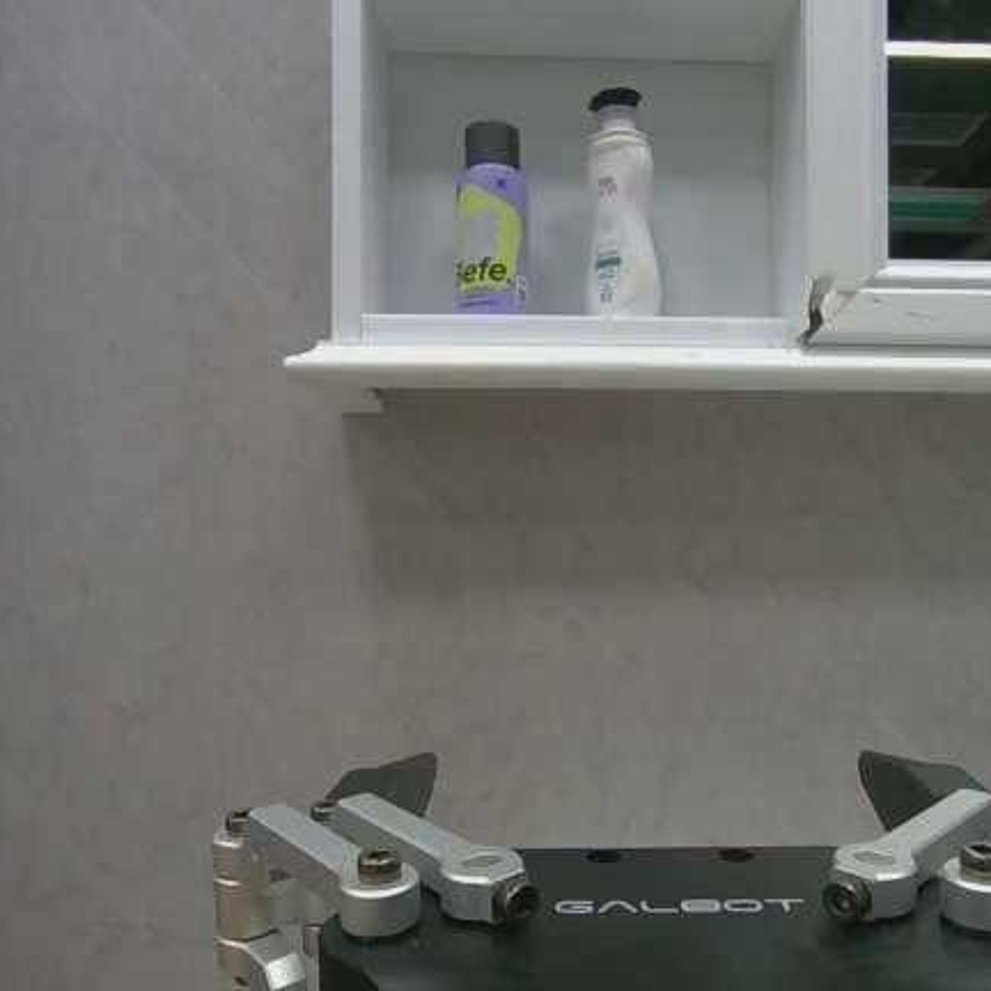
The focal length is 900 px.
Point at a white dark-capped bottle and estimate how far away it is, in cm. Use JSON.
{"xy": [622, 203], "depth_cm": 54.8}
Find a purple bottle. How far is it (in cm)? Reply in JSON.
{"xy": [492, 216], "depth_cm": 53.5}
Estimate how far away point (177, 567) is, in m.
0.618
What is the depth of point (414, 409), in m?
0.623
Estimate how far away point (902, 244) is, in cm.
56.2
